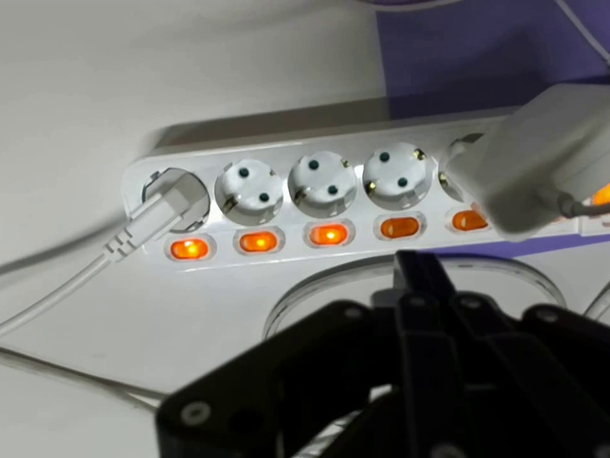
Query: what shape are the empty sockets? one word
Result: round
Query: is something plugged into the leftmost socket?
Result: yes, there is
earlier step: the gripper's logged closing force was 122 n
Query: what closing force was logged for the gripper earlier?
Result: 122 n
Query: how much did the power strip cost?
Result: i can't tell its price from a photo.
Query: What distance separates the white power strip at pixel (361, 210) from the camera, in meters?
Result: 0.268
